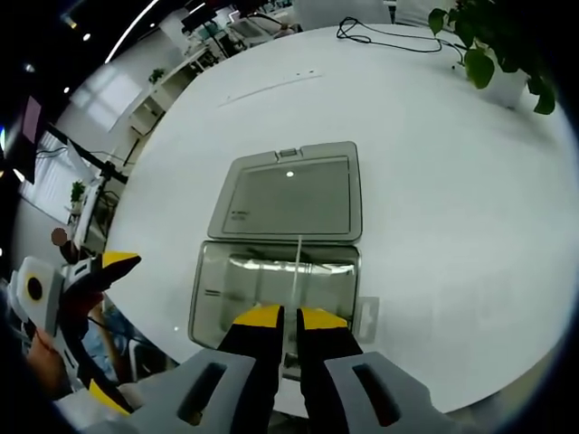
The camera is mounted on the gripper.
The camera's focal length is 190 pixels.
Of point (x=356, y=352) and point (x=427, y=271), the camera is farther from point (x=427, y=271).
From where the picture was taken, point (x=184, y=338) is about 21.0 cm away.
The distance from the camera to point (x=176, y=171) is 36.6 cm.
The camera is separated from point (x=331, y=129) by 24.8 cm.
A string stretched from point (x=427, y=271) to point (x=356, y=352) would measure 13.5 cm.
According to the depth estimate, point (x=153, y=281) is 27.3 cm from the camera.
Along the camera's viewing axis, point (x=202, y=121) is 42.1 cm out.
